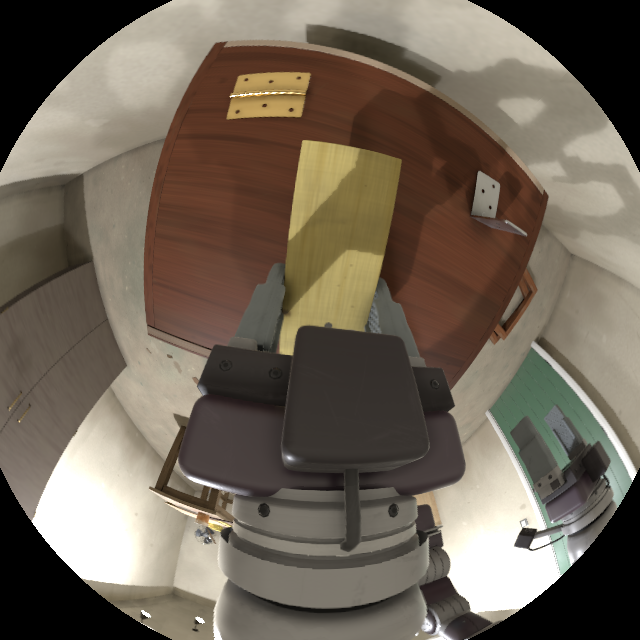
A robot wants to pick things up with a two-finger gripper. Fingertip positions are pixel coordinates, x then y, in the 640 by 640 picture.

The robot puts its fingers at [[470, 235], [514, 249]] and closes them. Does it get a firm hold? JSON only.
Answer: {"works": false, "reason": "slips"}

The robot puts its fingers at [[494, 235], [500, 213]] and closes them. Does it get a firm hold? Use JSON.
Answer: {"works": true}

